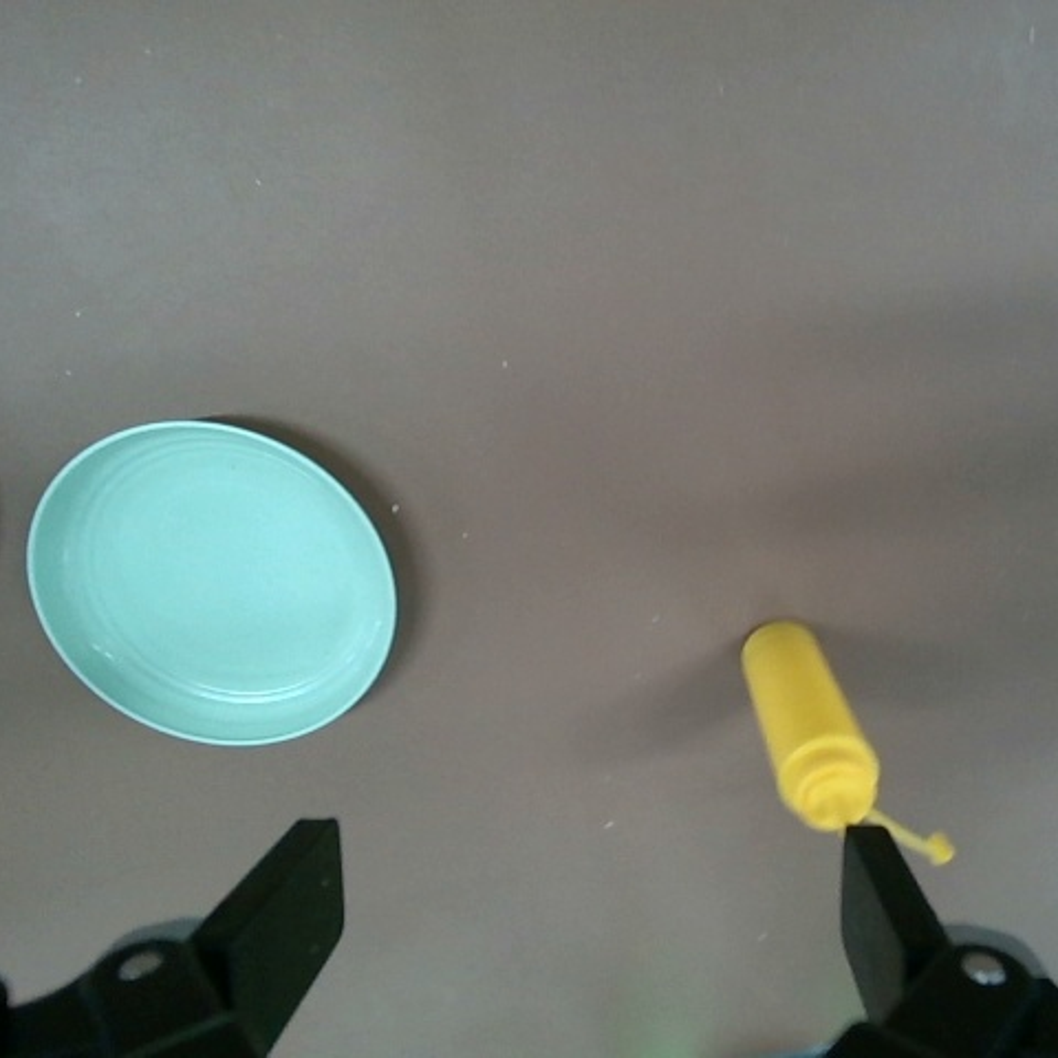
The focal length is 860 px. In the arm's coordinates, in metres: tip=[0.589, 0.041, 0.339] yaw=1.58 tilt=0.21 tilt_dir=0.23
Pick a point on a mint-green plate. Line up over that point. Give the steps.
Mint-green plate: at (214, 589)
Going straight down, the gripper lands at: (603, 452)
Offset right in the image ≈ -0.231 m
Offset up in the image ≈ -0.076 m
Image right, in the arm's axes = (cos(yaw), sin(yaw)) = (cos(1.58), sin(1.58)) = (-0.009, 1.000)
Image up, in the arm's axes = (-sin(yaw), cos(yaw)) = (-1.000, -0.009)
Move = offset right × image right + offset up × image up = -0.231 × (-0.009, 1.000) + (-0.076) × (-1.000, -0.009) = (0.078, -0.230) m
New position = tip + move = (0.589, 0.041) + (0.078, -0.230) = (0.667, -0.189) m
Distance to move = √(0.078² + (-0.230)²) = 0.243 m
Lined up to begin with (within 0.02 m)? 0.243 ≥ 0.02, so no
